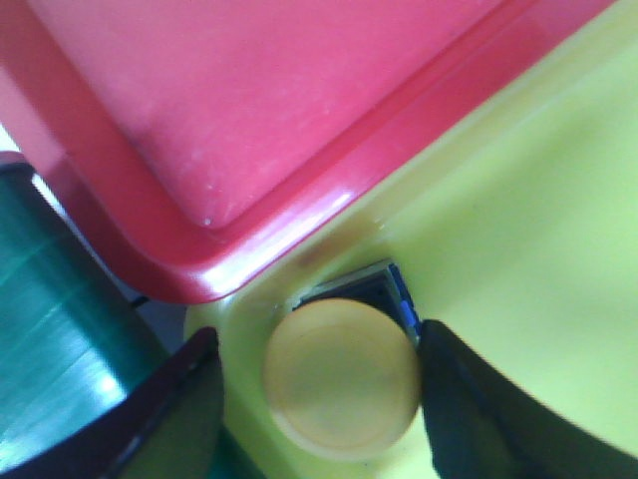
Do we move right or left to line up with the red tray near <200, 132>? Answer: left
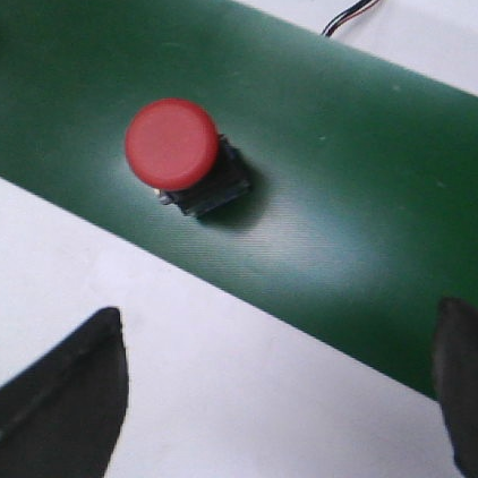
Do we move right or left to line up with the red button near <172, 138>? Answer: left
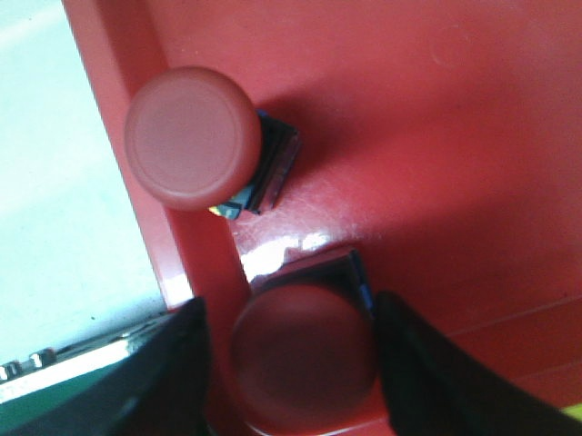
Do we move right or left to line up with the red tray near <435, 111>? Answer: right
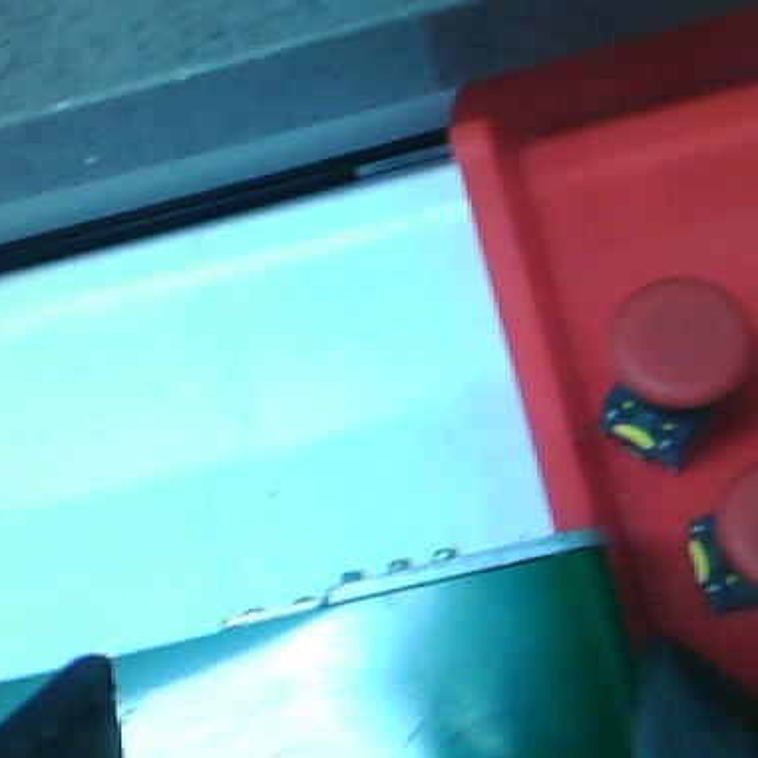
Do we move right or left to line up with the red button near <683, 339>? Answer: right
